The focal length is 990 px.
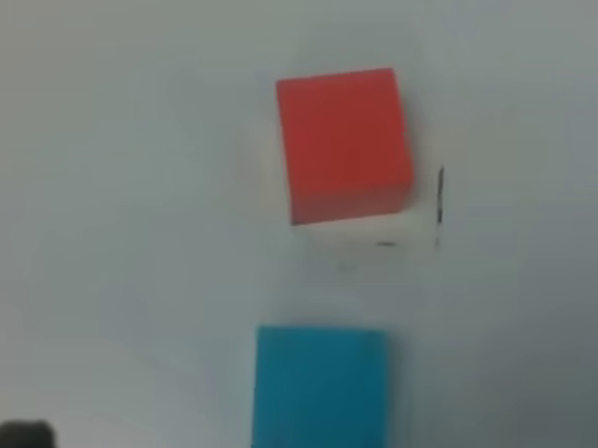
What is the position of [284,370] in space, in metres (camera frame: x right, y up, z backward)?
(-0.004, -0.044, -0.298)

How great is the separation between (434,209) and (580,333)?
65 mm

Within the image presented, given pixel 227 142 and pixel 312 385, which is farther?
pixel 227 142

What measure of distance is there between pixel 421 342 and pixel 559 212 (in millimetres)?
69

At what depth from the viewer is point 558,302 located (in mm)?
342

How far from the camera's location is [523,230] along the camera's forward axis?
0.349 m

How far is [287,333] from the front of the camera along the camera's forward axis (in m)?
0.302

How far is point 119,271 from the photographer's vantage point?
0.342 m

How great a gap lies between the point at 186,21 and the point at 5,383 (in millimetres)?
144

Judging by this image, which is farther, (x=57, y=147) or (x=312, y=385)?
(x=57, y=147)

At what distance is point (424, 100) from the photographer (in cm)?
36.3

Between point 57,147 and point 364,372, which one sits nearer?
point 364,372

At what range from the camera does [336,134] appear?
0.317 metres

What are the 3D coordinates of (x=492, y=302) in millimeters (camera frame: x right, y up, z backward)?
(67, -27, -342)

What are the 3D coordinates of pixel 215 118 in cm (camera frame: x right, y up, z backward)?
(-3.0, 3.8, -35.9)

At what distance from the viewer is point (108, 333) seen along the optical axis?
0.336 metres

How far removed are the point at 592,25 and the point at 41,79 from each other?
0.672 ft

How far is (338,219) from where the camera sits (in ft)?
1.131

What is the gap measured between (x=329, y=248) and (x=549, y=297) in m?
0.078

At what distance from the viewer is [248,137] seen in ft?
1.171

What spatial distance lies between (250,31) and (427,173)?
8.5cm
